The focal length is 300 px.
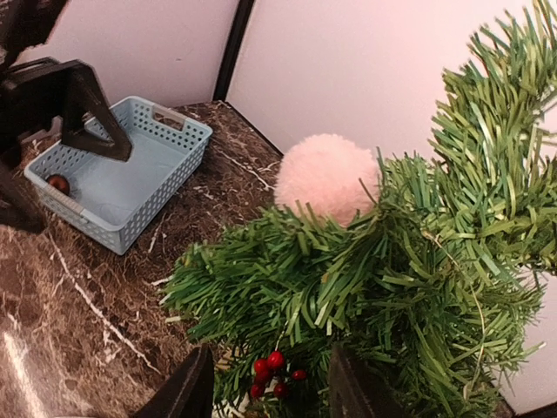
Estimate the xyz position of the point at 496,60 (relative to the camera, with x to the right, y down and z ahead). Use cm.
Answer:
(7.8, -5.2, 7.4)

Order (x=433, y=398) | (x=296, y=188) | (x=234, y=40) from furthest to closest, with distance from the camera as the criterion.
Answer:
(x=234, y=40) → (x=296, y=188) → (x=433, y=398)

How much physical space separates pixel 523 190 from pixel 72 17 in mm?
690

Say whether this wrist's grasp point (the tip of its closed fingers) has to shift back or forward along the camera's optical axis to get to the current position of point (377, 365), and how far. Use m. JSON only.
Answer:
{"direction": "forward", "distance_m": 0.018}

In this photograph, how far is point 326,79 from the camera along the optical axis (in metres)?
0.584

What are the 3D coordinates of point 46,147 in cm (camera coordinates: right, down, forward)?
(-46.5, -12.8, 48.9)

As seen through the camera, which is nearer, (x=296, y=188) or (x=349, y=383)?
(x=349, y=383)

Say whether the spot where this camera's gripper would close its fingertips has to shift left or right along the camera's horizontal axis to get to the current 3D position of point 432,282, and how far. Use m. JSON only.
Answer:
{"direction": "right", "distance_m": 0.060}

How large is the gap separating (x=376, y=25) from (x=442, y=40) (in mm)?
131

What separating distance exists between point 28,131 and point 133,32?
519 mm

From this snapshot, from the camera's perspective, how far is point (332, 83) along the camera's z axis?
1.899 feet

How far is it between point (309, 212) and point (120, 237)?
1.068 feet

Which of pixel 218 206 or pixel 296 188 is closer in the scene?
pixel 296 188

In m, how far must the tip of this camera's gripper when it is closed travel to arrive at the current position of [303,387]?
0.049

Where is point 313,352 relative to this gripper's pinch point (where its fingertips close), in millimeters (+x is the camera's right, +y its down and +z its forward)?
(20, 14, 32)

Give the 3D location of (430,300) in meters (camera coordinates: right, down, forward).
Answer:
(0.064, 0.036, 0.105)

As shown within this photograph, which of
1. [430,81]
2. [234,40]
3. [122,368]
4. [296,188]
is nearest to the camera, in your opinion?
[296,188]

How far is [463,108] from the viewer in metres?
0.087

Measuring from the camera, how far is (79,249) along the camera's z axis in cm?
39.0

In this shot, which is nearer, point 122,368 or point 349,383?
point 349,383

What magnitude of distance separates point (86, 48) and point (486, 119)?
0.687 meters

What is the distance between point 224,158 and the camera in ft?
2.093

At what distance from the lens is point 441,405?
0.092m

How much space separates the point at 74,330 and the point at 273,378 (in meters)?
0.329

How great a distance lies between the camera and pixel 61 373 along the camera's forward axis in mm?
270

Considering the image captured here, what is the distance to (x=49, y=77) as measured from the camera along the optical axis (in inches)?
5.84

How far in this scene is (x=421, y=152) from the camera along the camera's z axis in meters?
0.490
